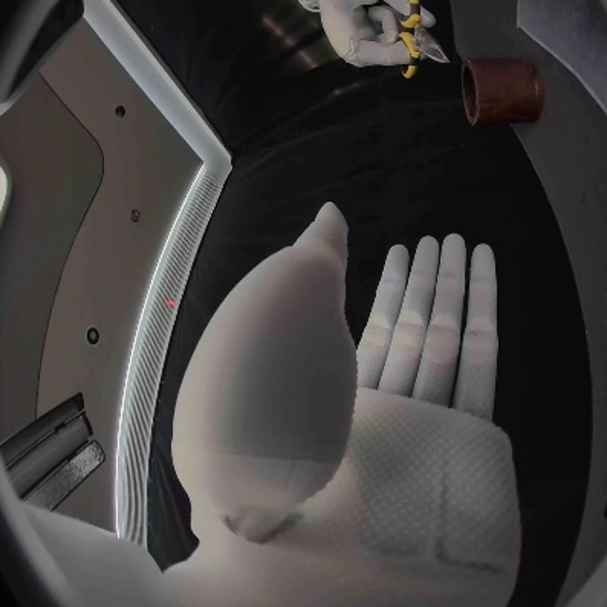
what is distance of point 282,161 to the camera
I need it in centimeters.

Approximately 113.6 cm

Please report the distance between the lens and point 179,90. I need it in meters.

Approximately 0.938 m

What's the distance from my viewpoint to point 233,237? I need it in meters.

Approximately 1.142 m

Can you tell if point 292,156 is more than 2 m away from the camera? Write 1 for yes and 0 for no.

0

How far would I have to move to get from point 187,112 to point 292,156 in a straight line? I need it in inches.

Approximately 32.0 in

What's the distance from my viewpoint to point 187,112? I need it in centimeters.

Approximately 104.9 cm

